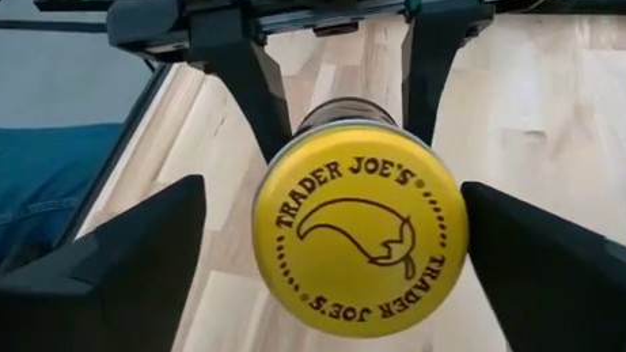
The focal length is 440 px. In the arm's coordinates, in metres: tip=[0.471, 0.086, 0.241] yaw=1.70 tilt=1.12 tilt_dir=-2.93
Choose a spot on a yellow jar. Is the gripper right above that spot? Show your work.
Yellow jar: pixel (359, 230)
Going straight down, the gripper lands at: (336, 198)
Gap right in the picture ≈ 0.004 m
Gap up in the picture ≈ -0.014 m
Picture right, in the arm's axes = (cos(yaw), sin(yaw)) = (cos(1.70), sin(1.70)) = (-0.129, 0.992)
Picture up, in the arm's axes = (-sin(yaw), cos(yaw)) = (-0.992, -0.129)
Move = gap right · picture right + gap up · picture up = 0.004 · (-0.129, 0.992) + (-0.014) · (-0.992, -0.129) = (0.013, 0.006) m
Goal = tip + move = (0.471, 0.086) + (0.013, 0.006) = (0.484, 0.092) m
Distance to move = √(0.013² + 0.006²) = 0.014 m
Lined up (within 0.02 m)? 0.014 < 0.02, so yes
